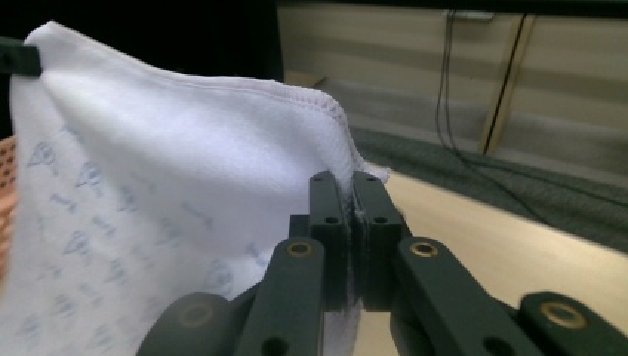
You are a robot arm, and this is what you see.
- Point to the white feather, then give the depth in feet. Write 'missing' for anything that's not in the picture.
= missing
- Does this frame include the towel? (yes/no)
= Yes
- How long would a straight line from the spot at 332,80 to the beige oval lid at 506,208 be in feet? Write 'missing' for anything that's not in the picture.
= missing
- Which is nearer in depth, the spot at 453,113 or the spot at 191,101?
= spot at 191,101
